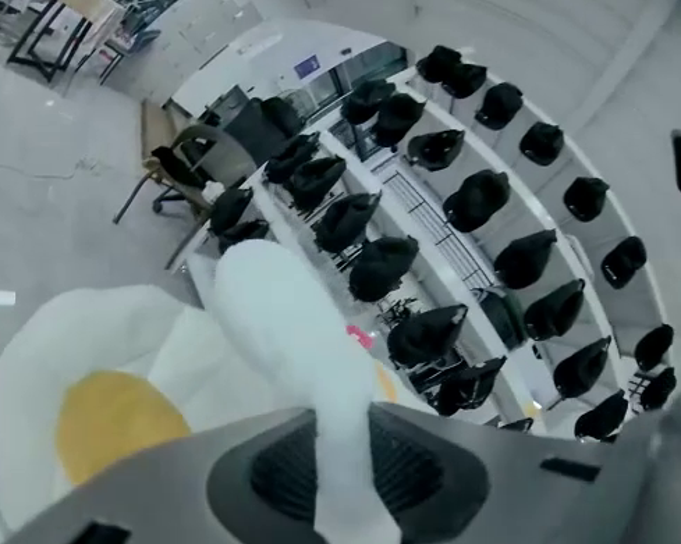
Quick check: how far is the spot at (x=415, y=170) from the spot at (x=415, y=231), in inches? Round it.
about 32 inches

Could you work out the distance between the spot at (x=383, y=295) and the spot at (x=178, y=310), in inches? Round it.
about 26 inches

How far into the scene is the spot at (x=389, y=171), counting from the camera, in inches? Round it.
about 52 inches

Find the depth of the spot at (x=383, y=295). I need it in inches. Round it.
about 26 inches

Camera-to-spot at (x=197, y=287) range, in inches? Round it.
about 34 inches

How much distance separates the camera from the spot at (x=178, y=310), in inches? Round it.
about 22 inches

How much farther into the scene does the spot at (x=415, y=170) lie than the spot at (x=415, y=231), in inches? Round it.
about 23 inches

